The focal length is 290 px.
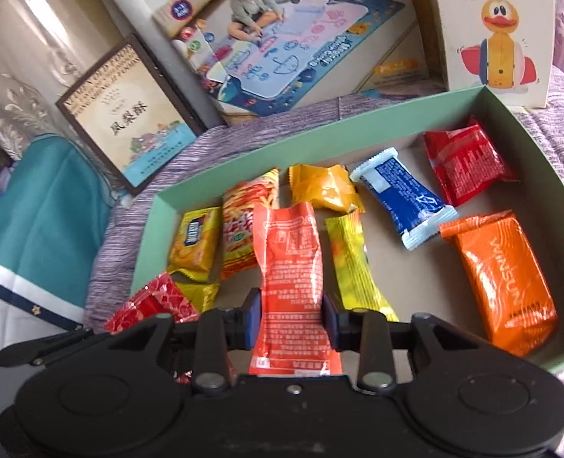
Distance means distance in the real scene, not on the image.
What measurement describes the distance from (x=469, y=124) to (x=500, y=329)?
189 mm

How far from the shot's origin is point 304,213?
0.16 m

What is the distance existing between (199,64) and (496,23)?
36.7 centimetres

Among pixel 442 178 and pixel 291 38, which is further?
pixel 291 38

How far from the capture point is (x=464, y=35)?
7.61 inches

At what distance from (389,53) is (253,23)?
0.17m

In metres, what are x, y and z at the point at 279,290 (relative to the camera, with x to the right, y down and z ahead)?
(-0.001, 0.030, 0.138)

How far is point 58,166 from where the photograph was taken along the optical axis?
1.260ft

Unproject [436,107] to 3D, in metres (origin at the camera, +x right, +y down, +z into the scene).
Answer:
(0.142, -0.113, 0.219)

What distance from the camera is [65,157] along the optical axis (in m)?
0.40

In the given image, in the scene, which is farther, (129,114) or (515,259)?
(129,114)

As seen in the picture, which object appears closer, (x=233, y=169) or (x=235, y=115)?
(x=233, y=169)

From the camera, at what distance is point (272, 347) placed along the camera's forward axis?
12.6cm

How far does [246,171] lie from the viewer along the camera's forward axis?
288 millimetres

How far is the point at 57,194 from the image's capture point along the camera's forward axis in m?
0.38

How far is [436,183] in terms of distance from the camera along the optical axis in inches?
8.86

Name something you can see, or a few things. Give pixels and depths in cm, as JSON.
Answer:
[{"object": "orange-red sachet", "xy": [292, 278], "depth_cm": 14.1}]

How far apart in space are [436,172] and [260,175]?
6.84 inches
